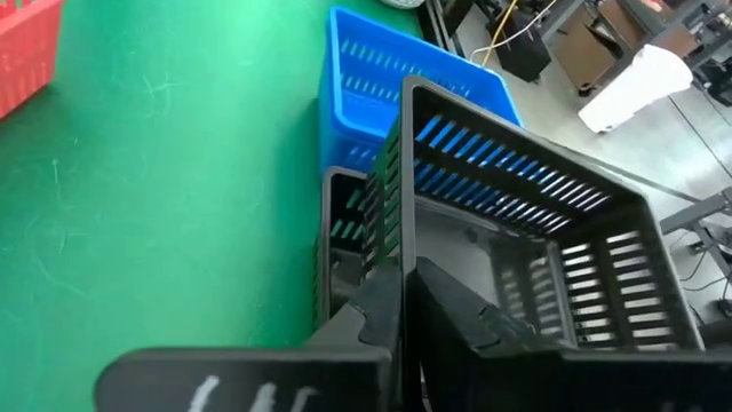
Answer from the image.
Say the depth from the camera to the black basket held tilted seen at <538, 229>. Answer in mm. Somewhere near 223 mm.
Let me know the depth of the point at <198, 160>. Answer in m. I'd estimate 0.212 m.
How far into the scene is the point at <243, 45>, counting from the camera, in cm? The depth is 28.0 cm.
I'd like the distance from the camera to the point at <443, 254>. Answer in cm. Depth: 18.4 cm.
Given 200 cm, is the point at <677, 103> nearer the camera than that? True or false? False.
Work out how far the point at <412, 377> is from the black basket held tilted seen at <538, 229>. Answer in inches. Roughly 6.6 in in a straight line.
